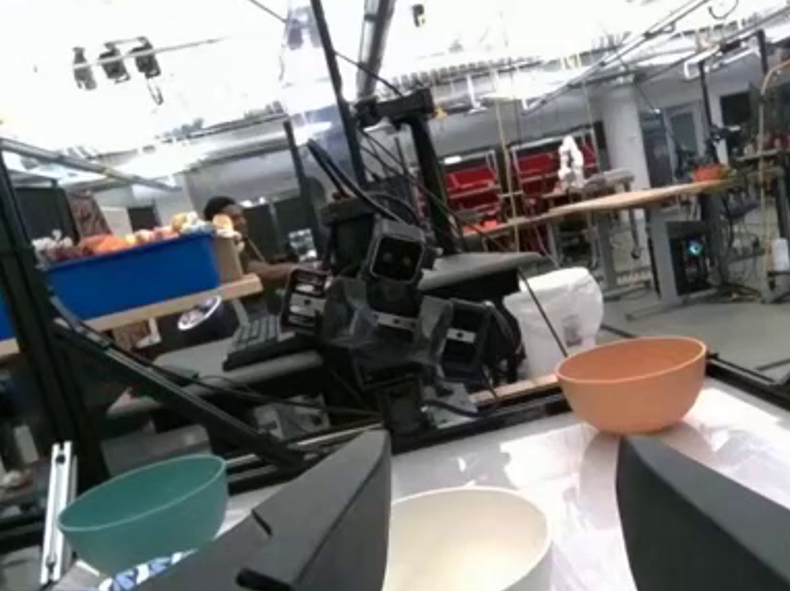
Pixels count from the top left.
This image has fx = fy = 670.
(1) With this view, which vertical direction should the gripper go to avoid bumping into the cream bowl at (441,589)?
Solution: up
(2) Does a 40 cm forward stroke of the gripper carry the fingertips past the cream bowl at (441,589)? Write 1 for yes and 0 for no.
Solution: 1
